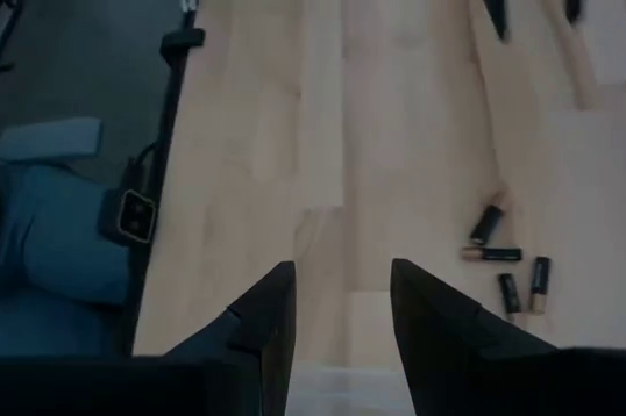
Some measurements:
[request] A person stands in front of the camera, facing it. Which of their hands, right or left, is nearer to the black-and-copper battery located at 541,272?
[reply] left
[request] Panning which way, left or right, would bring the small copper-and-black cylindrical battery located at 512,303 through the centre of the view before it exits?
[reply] right
